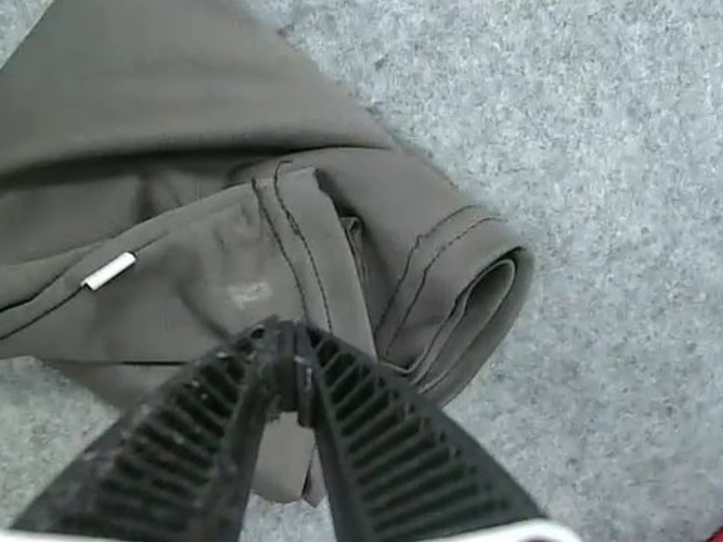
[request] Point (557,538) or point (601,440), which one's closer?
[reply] point (557,538)
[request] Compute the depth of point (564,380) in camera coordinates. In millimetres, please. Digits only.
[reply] 262
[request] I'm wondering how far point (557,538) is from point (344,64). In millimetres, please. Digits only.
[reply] 182
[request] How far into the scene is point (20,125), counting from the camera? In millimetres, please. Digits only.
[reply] 208
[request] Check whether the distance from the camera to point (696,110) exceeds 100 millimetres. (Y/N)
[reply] Y.
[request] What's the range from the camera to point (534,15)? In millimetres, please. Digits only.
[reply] 237
